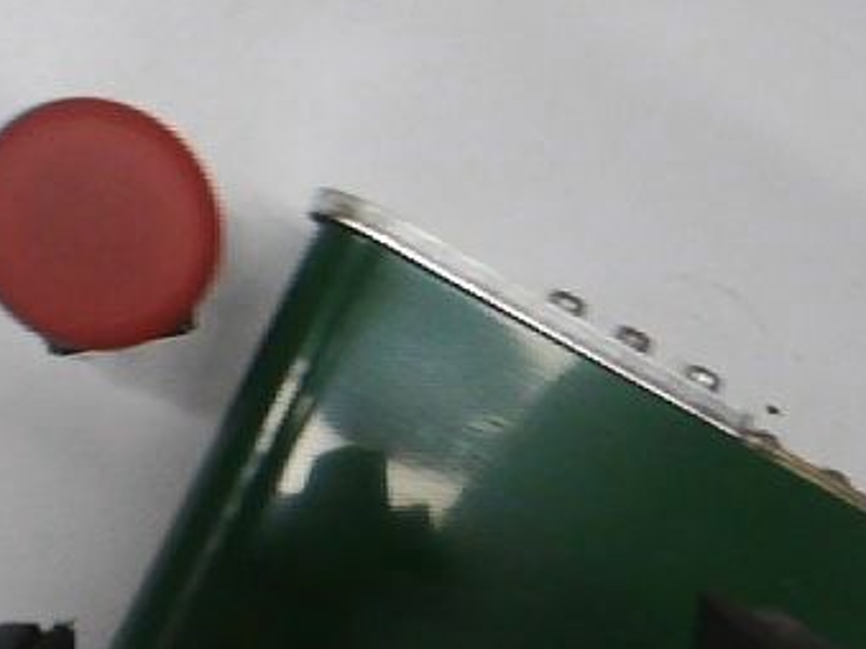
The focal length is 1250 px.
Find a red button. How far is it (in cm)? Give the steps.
Pixel: (93, 218)
Edge pixels: (52, 102), (133, 344)
Apparent size = sqrt((133 - 52)^2 + (344 - 102)^2) = 255 px
Actual size ≈ 3.9 cm
Depth = focal length * actual size / apparent size = 1250 * 3.9 / 255 = 19.1 cm
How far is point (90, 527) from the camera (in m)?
0.267
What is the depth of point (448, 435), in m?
0.209
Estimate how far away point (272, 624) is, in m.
0.205
